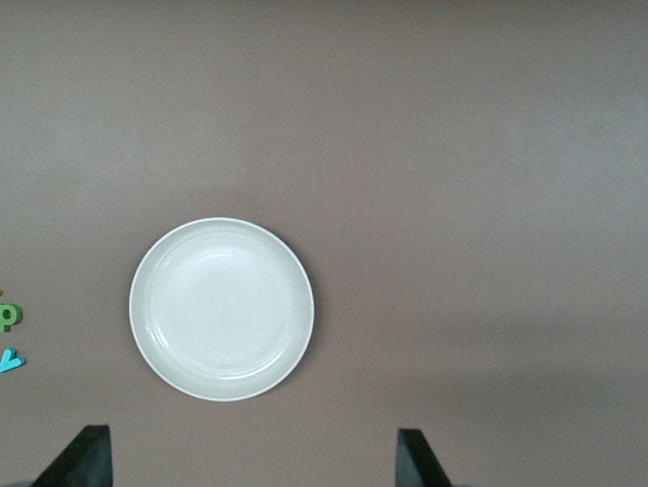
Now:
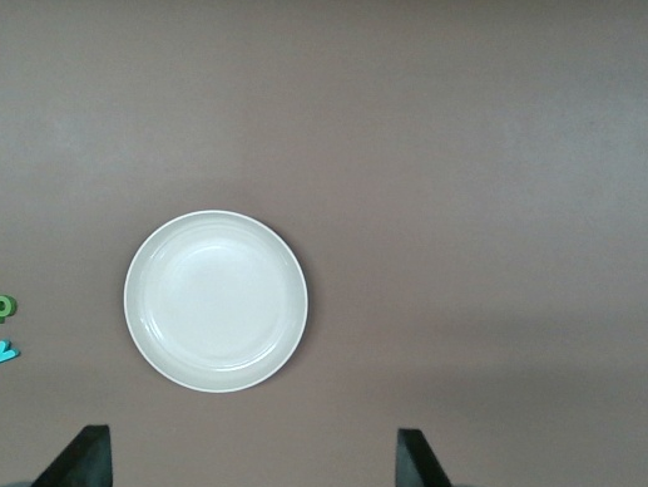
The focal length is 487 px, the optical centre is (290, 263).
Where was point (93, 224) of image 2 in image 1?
[98, 231]
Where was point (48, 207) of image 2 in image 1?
[53, 215]
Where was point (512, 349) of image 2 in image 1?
[521, 357]
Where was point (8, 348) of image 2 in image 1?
[13, 356]
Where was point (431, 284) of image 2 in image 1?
[439, 291]
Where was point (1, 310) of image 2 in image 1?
[7, 319]
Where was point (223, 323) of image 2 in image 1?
[229, 331]
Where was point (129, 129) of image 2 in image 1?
[134, 137]
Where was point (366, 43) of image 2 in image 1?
[372, 48]
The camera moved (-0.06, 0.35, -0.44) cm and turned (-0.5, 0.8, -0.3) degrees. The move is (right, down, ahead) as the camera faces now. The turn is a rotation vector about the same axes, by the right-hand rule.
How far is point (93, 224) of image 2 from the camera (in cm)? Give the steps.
Same point in image 1: (98, 231)
Lens distortion: small
With the camera's turn undone = (98, 231) rotated by (0.5, -0.8, 0.3) degrees = (90, 226)
Parallax in x = 90 - 93 = -3 px, too small to triangulate
Depth by eye: about 53.9 cm
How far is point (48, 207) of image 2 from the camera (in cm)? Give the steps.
Same point in image 1: (53, 215)
Lens distortion: small
With the camera's turn undone = (53, 215) rotated by (0.5, -0.8, 0.3) degrees = (45, 209)
Parallax in x = 45 - 48 = -3 px, too small to triangulate
Depth by eye: about 53.9 cm
